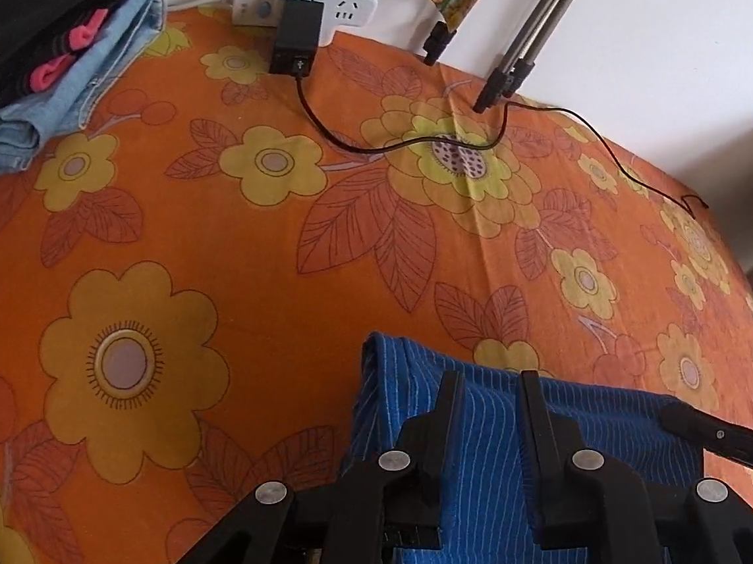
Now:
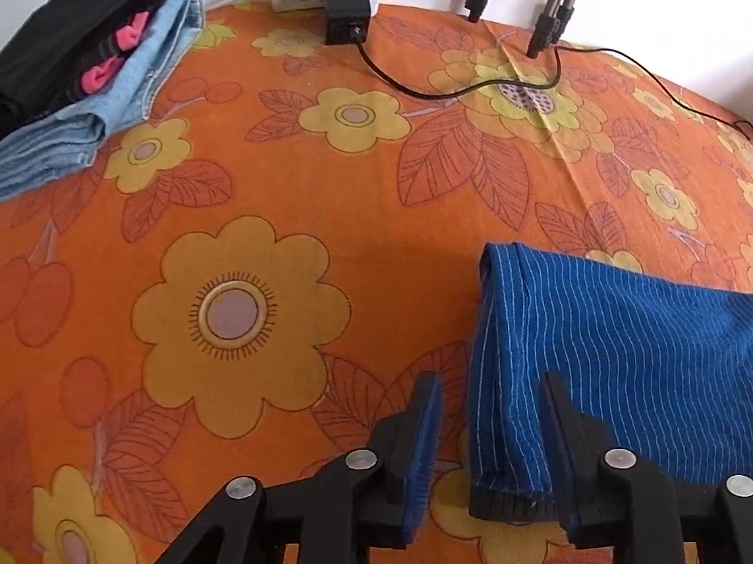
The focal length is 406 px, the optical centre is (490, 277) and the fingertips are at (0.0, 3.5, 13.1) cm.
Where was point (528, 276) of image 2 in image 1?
[413, 366]
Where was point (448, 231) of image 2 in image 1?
[337, 307]
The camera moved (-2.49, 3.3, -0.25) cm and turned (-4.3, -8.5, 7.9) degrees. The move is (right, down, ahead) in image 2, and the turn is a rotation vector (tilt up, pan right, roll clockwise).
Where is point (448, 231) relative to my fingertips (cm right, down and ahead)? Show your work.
Same point in image 1: (337, 307)
Lens distortion: small
With the camera's turn undone = (337, 307) rotated by (4.3, 8.5, -7.9) degrees = (406, 292)
Parallax in y = 292 - 231 = 61 px
Pixels from centre = 292 - 277 = 15 px
Depth = (focal length × move down - pixels from centre × move ahead) / parallax = (406 × 3.3 - 15 × (-0.25)) / 61 = (1339.8 - (-3.75)) / 61 = 1343.55 / 61 = 22.0 cm
Right of the camera = (x - centre x) × depth / focal length = (448 - 490) × 22.0 / 406 = -2.3 cm
Down from the camera = (y - centre y) × depth / focal length = (231 - 277) × 22.0 / 406 = -2.5 cm
Offset = (right, down, depth) - fingertips = (-2.3, -2.5, 22.0) - (0.0, 3.5, 13.1) = (-2.3, -6.0, 8.9) cm
Between the fingers? no
